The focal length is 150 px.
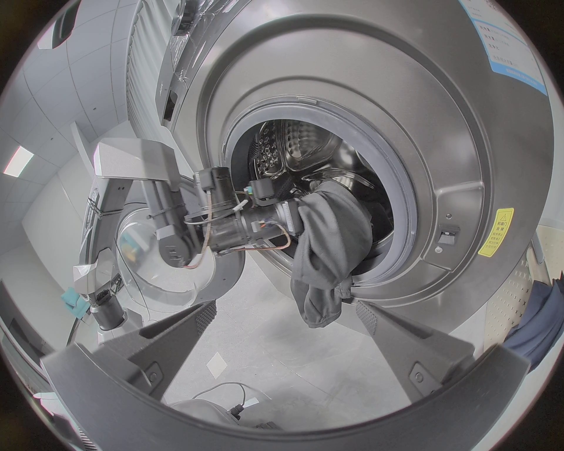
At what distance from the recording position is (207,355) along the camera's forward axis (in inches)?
20.60

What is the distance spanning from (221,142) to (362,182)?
382 millimetres

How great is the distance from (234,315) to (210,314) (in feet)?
2.31

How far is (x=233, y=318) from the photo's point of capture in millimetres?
639

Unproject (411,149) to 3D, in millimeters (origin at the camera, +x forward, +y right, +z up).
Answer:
(85, 97, 57)

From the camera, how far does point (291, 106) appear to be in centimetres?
11.6

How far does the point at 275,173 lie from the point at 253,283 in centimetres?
56.5

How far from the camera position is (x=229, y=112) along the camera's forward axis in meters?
0.17

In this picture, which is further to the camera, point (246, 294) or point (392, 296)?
point (246, 294)

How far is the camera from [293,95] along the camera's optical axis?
0.11 m

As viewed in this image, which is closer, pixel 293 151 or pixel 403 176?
pixel 403 176

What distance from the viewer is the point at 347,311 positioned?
13.60 inches

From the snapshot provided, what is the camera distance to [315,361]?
387mm

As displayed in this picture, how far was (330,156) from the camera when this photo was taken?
41.5 centimetres

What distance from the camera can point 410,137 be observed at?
0.08 metres

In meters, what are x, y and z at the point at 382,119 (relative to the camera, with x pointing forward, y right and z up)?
(0.085, 0.074, 0.079)

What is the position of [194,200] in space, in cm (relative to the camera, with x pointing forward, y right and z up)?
(30.7, -19.5, 5.5)

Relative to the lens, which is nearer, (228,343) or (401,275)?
(401,275)

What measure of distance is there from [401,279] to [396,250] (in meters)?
0.07

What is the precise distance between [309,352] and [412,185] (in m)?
0.56

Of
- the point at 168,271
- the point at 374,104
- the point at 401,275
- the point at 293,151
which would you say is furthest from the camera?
the point at 293,151

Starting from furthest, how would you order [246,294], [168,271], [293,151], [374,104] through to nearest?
1. [246,294]
2. [293,151]
3. [168,271]
4. [374,104]

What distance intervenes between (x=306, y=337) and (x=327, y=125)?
0.61 meters
